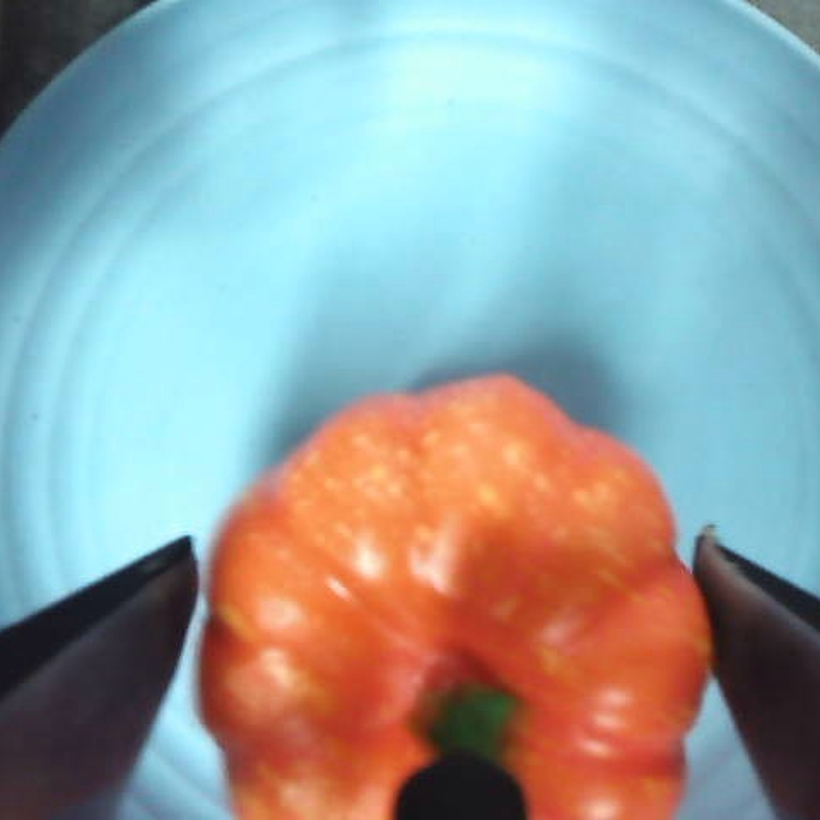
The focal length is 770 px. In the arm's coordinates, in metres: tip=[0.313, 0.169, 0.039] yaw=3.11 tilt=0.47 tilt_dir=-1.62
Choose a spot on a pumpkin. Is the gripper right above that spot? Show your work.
Pumpkin: at (462, 513)
Spot straight below the gripper: (446, 556)
Offset right in the image ≈ 0.001 m
Offset up in the image ≈ 0.008 m
Image right, in the arm's axes = (cos(yaw), sin(yaw)) = (cos(3.11), sin(3.11)) = (-1.000, 0.032)
Image up, in the arm's axes = (-sin(yaw), cos(yaw)) = (-0.032, -1.000)
Move = offset right × image right + offset up × image up = 0.001 × (-1.000, 0.032) + 0.008 × (-0.032, -1.000) = (-0.001, -0.008) m
Target = tip + move = (0.313, 0.169) + (-0.001, -0.008) = (0.312, 0.161) m
Length of the move = √((-0.001)² + (-0.008)²) = 0.008 m
Lined up (within 0.02 m)? 0.008 < 0.02, so yes
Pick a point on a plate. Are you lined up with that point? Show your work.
Plate: at (398, 207)
Spot straight below the gripper: (446, 556)
Offset right in the image ≈ -0.011 m
Offset up in the image ≈ 0.071 m
Image right, in the arm's axes = (cos(yaw), sin(yaw)) = (cos(3.11), sin(3.11)) = (-1.000, 0.032)
Image up, in the arm's axes = (-sin(yaw), cos(yaw)) = (-0.032, -1.000)
Move = offset right × image right + offset up × image up = -0.011 × (-1.000, 0.032) + 0.071 × (-0.032, -1.000) = (0.009, -0.071) m
Target = tip + move = (0.313, 0.169) + (0.009, -0.071) = (0.322, 0.098) m
Length of the move = √(0.009² + (-0.071)²) = 0.072 m
Lined up (within 0.02 m)? 0.072 ≥ 0.02, so no
